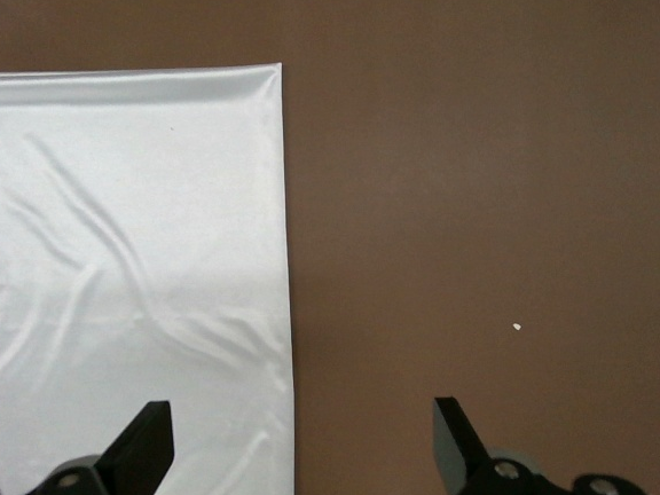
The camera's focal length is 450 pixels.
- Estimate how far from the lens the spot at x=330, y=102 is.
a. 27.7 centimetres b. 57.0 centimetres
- b
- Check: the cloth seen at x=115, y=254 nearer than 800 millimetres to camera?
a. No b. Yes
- b
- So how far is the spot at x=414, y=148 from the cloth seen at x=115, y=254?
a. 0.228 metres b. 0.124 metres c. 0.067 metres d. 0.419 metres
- d
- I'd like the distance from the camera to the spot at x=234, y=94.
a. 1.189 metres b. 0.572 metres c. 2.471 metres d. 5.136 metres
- b
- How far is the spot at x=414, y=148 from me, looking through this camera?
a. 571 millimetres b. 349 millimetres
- a
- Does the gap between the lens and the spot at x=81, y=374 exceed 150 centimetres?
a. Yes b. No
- b
